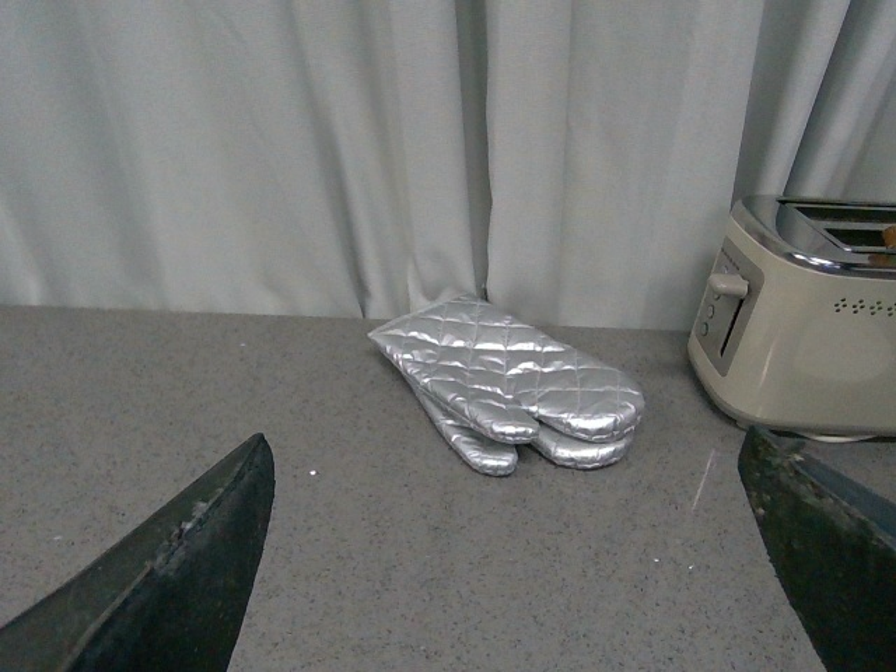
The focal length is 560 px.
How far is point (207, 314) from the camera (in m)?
0.696
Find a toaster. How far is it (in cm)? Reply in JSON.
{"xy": [791, 343], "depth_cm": 47.2}
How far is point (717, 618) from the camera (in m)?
0.372
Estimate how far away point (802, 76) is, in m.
0.526
